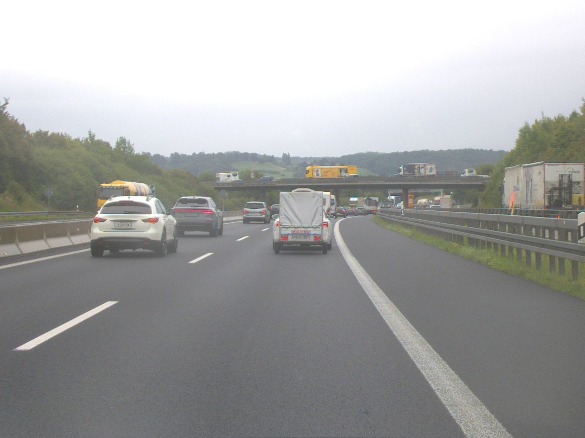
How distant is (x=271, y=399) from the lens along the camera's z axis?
9.39 metres

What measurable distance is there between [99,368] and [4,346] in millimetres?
2129

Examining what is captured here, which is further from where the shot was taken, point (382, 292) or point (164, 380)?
point (382, 292)

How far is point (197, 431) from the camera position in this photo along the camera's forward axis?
8.20m

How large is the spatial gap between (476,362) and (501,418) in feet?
9.72

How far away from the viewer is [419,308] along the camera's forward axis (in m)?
17.6

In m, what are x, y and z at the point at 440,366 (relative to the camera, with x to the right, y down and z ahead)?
(1.34, 1.34, 11.38)

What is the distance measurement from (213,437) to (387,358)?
4.26 m

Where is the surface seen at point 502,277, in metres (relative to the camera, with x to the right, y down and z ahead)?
(4.17, 1.17, 24.81)

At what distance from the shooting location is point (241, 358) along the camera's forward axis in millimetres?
11943

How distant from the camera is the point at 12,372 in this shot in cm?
1083

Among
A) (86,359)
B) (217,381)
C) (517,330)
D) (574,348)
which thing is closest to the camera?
(217,381)

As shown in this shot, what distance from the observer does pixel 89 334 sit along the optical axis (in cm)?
1390

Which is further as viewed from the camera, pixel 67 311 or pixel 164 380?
pixel 67 311

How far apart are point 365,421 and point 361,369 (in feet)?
8.65

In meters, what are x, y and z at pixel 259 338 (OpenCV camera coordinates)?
(-0.35, 1.29, 13.56)

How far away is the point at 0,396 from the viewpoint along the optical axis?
9.63m

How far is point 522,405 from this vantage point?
9.34 meters

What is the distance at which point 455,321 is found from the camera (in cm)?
1605

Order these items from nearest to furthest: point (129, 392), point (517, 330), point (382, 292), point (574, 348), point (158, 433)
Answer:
1. point (158, 433)
2. point (129, 392)
3. point (574, 348)
4. point (517, 330)
5. point (382, 292)

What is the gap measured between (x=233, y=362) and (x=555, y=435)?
4.19 metres

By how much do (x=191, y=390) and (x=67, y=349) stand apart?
10.3 ft

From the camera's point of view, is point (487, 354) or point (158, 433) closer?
point (158, 433)
